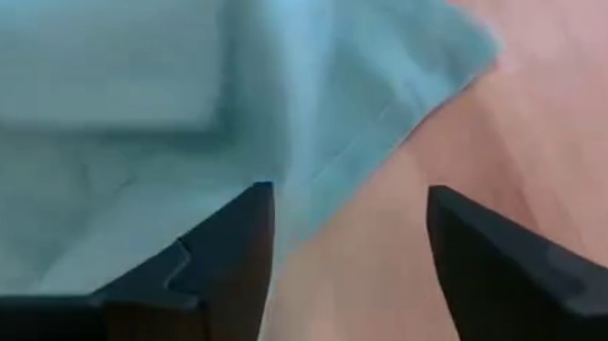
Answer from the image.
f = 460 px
the cloth at [129, 58] L-R distance from jaws: Left: 8 cm.
fingertip plane to the cloth at [129, 58]: 7 cm.
